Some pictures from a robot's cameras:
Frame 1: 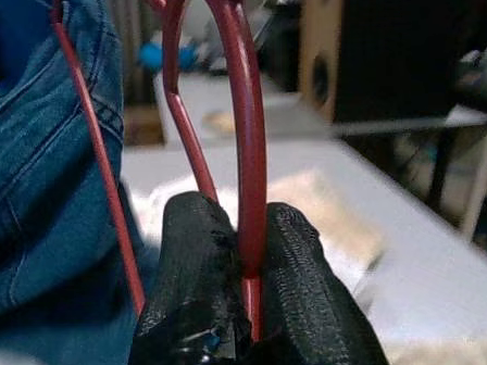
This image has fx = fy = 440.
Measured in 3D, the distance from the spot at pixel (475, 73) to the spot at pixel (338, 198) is 62.6 centimetres.
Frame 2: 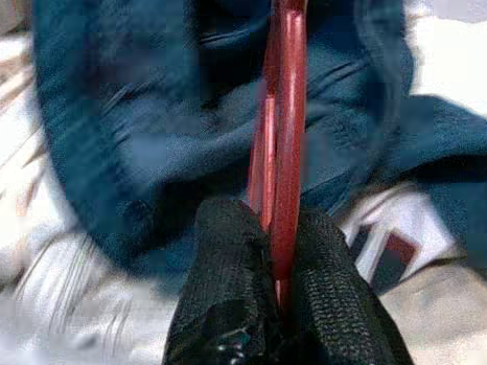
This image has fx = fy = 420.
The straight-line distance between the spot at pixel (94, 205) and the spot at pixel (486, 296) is 19.9 centimetres.
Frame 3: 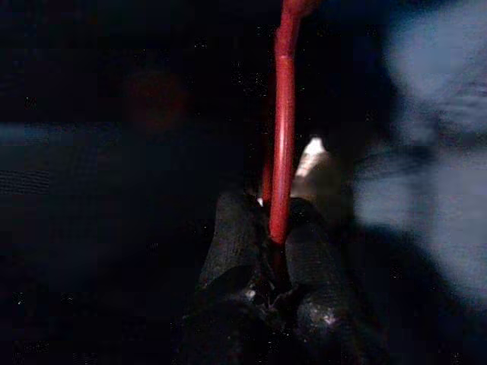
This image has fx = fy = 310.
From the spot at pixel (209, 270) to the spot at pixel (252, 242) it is 1.1 centimetres.
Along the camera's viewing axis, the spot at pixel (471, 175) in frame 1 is 102.2 centimetres out.
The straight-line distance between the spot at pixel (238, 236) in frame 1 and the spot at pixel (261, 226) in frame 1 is 0.4 centimetres.
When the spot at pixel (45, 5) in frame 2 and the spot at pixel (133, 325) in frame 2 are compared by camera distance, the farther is the spot at pixel (133, 325) in frame 2.
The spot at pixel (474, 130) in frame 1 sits 98.6 centimetres from the camera.
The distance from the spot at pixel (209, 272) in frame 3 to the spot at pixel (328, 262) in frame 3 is 2.6 centimetres.
